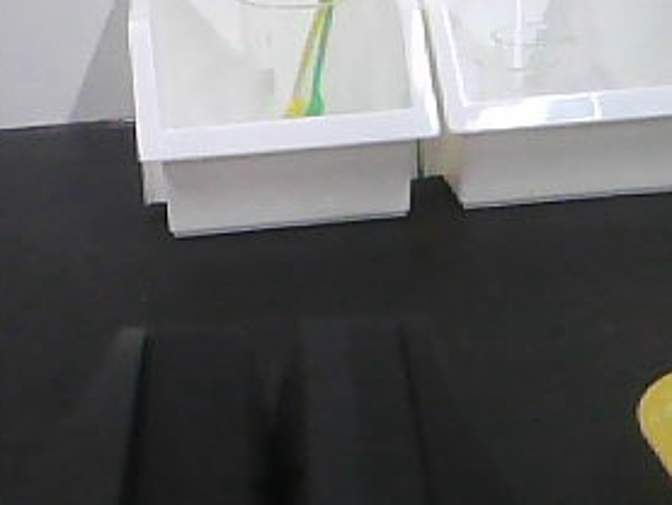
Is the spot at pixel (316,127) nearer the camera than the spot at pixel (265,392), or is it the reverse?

The spot at pixel (265,392).

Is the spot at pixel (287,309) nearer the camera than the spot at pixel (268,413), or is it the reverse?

The spot at pixel (268,413).

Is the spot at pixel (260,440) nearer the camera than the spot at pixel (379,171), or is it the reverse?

The spot at pixel (260,440).

